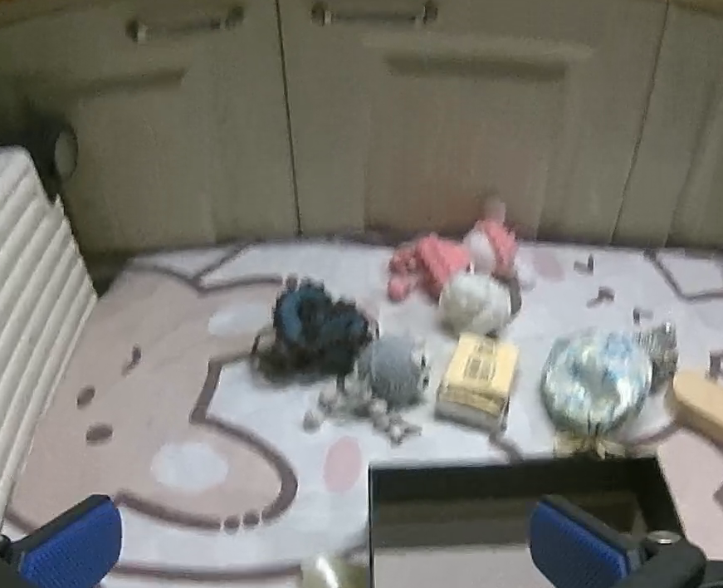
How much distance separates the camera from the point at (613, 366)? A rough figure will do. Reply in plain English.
Measured from the camera, the point at (613, 366) is 46 cm away.
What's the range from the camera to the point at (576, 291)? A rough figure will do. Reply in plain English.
The point at (576, 291) has a depth from the camera of 60 cm.
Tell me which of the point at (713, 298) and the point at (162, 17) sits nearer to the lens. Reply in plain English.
Looking at the point at (713, 298) and the point at (162, 17), the camera sits closer to the point at (162, 17).
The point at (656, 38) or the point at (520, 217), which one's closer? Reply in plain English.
In this photo, of the point at (520, 217) and the point at (656, 38), the one closer to the camera is the point at (656, 38).
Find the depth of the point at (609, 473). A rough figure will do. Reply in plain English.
In camera coordinates, the point at (609, 473) has a depth of 38 cm.
